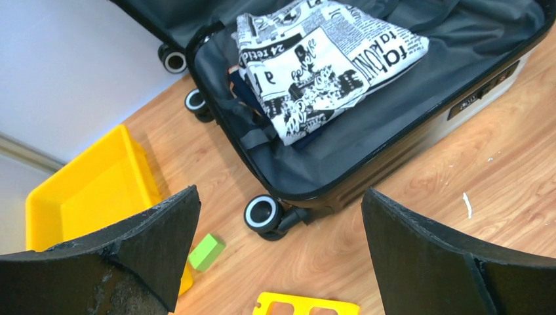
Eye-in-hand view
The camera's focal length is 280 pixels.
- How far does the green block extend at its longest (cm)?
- 5.3 centimeters
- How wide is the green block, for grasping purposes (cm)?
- 3.4 centimeters
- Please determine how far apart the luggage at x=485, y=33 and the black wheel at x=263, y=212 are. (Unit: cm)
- 40.3 centimeters
